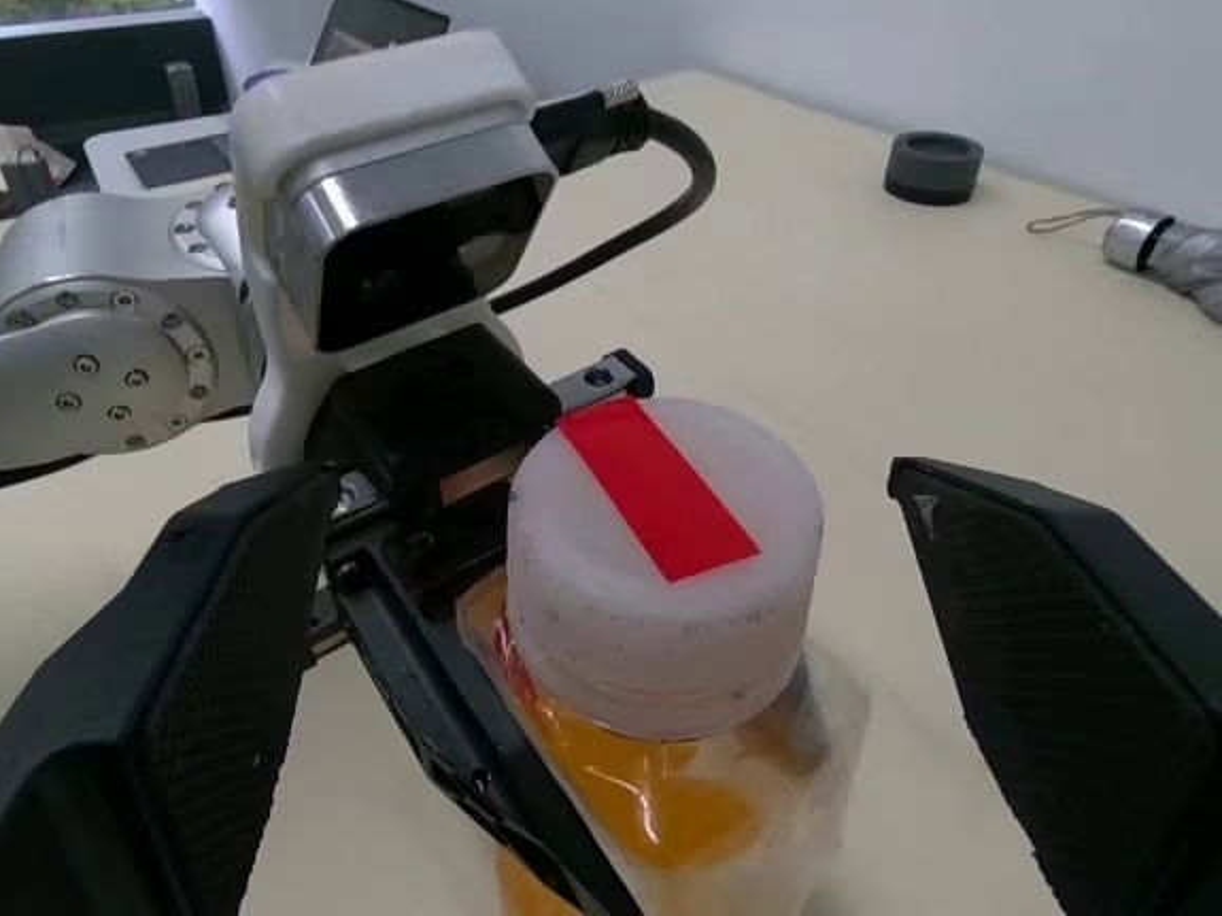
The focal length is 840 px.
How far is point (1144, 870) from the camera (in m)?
0.063
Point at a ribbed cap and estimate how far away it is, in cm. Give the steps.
Pixel: (659, 649)
Edge pixels: (508, 569), (817, 569)
Size in pixels = 817 - 508 = 309 px
True size ≈ 3.7 cm
Distance = focal length · true size / size in pixels = 840 · 3.7 / 309 = 10.1 cm
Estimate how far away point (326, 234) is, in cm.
11.2
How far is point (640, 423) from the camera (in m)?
0.111
